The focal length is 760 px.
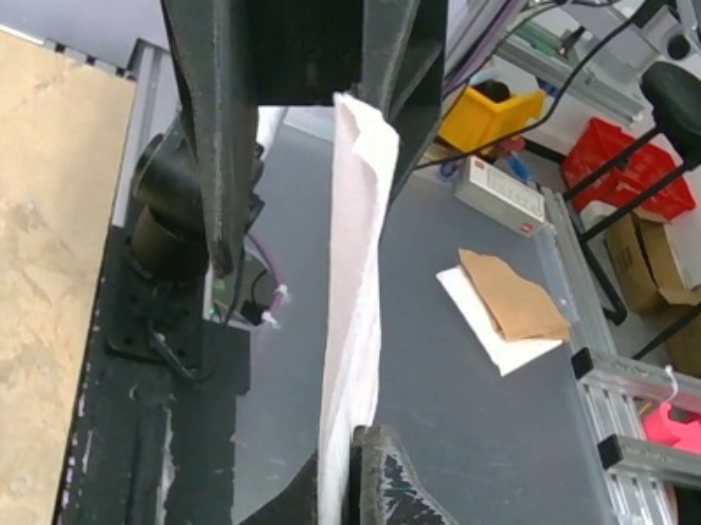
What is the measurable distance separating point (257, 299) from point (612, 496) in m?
0.401

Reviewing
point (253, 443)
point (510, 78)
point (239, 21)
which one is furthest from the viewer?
point (510, 78)

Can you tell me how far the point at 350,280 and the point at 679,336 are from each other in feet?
8.402

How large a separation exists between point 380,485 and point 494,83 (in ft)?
3.126

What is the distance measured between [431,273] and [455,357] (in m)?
0.108

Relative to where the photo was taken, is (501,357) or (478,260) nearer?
(501,357)

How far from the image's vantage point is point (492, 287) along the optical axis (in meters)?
0.815

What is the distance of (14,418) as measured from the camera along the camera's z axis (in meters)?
0.501

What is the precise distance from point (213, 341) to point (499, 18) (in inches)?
17.33

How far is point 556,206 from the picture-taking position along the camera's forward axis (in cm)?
106.5

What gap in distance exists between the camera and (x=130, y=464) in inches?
20.23

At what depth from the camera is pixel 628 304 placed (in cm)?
267.5

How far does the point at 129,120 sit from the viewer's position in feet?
2.443

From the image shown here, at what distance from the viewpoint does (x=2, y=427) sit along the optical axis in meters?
0.493

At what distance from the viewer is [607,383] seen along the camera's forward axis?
32.55 inches

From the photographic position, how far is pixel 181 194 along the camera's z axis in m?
0.532

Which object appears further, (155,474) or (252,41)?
(155,474)

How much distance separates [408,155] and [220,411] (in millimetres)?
399

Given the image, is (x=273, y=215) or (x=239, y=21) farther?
(x=273, y=215)

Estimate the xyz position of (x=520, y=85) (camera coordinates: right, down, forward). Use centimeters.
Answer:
(24.9, -25.7, 110.2)

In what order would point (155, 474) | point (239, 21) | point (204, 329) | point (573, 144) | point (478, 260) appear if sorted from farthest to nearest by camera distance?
point (573, 144)
point (478, 260)
point (204, 329)
point (155, 474)
point (239, 21)

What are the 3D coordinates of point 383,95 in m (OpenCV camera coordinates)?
(0.008, -0.039, 0.179)

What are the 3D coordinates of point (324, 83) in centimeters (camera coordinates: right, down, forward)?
(-0.7, -5.4, 23.4)
